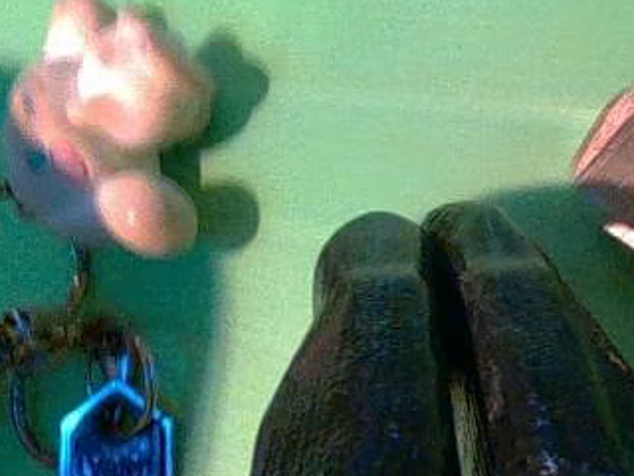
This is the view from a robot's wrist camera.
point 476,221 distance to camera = 89 mm
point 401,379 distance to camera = 66 mm
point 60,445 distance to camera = 139 mm
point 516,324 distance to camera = 70 mm
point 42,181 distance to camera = 131 mm
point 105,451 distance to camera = 133 mm
